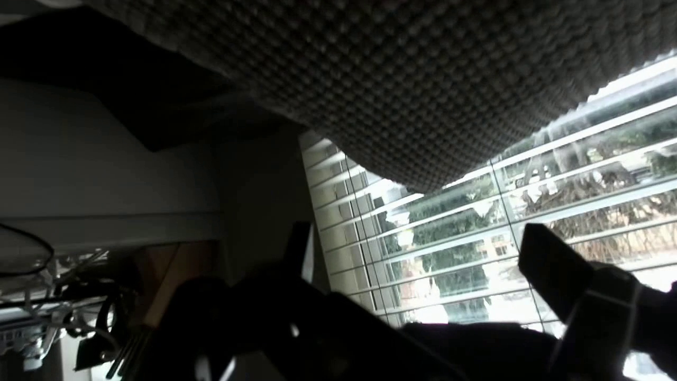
The camera's distance to pixel 325,206 comes out to 0.73 m.
Of the two, pixel 284,156 and pixel 405,255, the farther is pixel 284,156.
By my estimate, pixel 451,299 is 0.62 m from the camera.
The distance between the lens and pixel 615,205 is 0.49 m.
The depth at pixel 433,228 is 0.64 m.
Straight-line distance, pixel 592,194 to pixel 451,299: 0.25 m.
